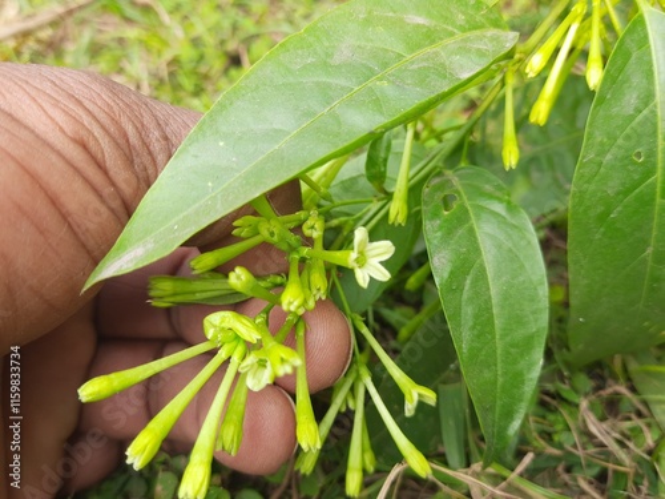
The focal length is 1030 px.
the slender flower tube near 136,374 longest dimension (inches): 0.9
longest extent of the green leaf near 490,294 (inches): 1.8
